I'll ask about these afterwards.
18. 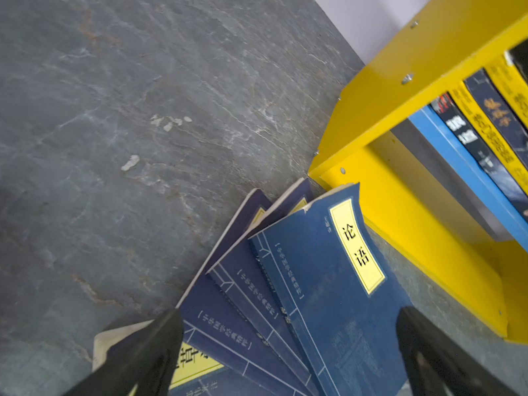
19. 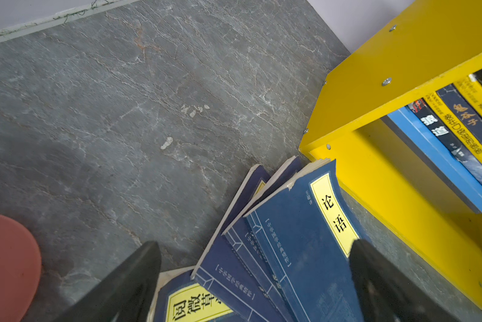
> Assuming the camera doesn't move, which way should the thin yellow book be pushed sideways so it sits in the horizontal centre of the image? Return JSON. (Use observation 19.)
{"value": "left"}
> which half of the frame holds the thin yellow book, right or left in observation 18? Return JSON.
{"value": "right"}
